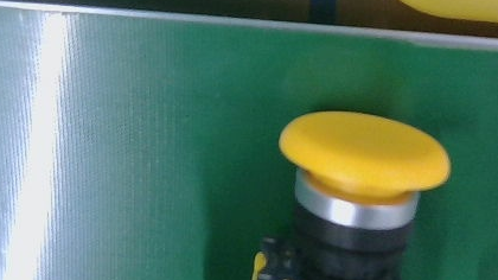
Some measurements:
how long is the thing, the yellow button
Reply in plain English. I'd put the yellow button at 42mm.
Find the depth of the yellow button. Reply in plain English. 129mm or so.
